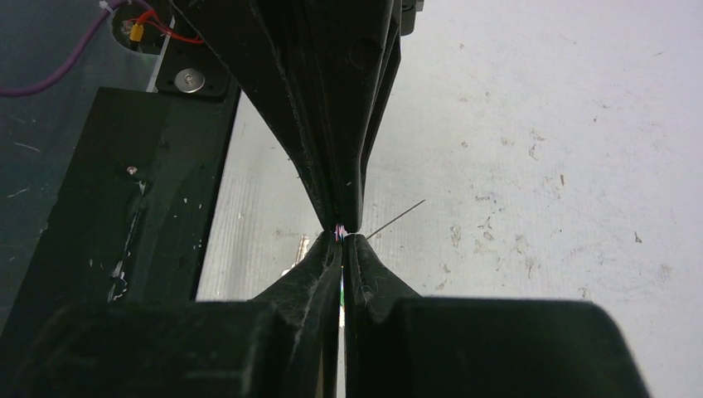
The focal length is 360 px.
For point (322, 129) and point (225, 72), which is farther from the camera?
point (225, 72)

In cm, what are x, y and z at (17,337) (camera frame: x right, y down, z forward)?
(-25.4, 10.7, 27.3)

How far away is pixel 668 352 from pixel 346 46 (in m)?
0.414

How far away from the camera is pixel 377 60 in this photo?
0.307 ft

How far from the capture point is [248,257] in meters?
0.315

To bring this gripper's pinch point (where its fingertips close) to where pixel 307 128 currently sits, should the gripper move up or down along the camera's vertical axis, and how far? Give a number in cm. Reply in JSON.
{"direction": "up", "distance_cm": 4.0}

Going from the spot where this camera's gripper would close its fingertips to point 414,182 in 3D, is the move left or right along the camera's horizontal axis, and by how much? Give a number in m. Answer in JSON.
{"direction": "right", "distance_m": 0.069}

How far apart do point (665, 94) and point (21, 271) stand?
2.305 feet

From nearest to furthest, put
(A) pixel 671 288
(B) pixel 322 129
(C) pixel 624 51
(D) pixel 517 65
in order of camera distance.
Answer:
(B) pixel 322 129 → (A) pixel 671 288 → (D) pixel 517 65 → (C) pixel 624 51

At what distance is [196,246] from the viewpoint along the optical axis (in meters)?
0.314

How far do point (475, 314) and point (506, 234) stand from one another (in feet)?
1.139

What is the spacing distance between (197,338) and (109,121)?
15.42 inches

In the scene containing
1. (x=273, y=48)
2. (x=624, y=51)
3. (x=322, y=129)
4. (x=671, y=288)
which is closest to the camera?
(x=273, y=48)

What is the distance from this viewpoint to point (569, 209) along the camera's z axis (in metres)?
0.367

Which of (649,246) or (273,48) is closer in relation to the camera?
(273,48)

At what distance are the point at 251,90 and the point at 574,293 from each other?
13.96 inches

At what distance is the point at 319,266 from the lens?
0.106 metres

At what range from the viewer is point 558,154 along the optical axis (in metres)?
0.391

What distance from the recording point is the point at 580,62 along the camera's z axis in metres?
0.446

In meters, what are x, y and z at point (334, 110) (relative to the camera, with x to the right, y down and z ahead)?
(-0.004, -0.025, 0.105)

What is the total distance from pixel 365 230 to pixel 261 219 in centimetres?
9.6

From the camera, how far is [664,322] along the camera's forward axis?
33.4cm

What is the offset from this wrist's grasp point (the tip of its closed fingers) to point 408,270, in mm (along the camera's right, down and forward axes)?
(57, 47, 177)

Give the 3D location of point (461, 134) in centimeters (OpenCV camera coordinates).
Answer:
(12.1, -6.8, 38.6)

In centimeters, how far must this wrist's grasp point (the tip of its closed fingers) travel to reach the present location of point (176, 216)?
22.9

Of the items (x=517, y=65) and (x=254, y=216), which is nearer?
(x=254, y=216)

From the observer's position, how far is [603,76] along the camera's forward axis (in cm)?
44.1
